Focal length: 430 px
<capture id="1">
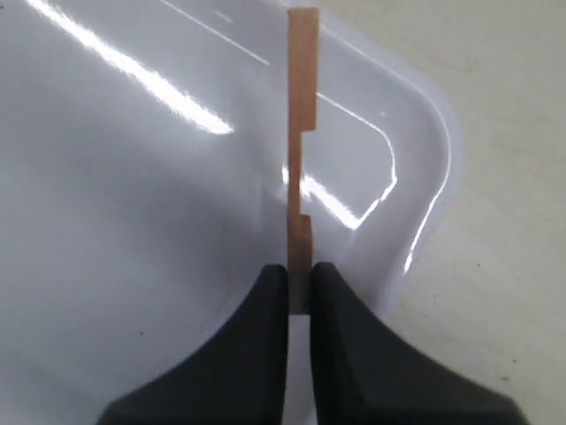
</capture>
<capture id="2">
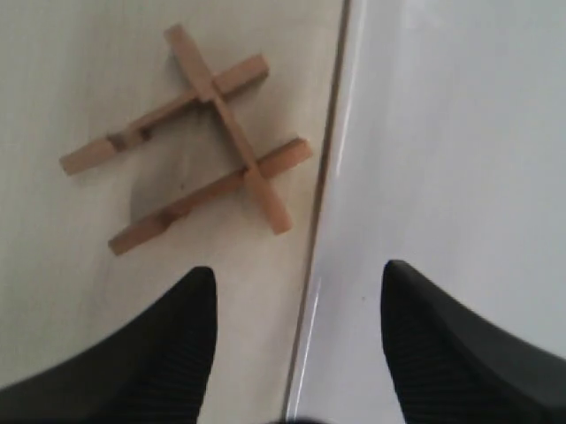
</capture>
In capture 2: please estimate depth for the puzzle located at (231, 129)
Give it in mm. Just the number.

156

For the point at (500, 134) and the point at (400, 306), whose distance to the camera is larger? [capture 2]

point at (500, 134)

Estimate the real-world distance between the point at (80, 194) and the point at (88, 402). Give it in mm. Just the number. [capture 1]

66

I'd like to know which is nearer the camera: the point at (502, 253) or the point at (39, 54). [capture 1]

point at (39, 54)

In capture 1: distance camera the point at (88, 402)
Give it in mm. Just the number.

140

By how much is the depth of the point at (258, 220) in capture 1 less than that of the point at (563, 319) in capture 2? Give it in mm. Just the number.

40

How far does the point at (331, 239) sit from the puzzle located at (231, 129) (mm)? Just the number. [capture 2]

57

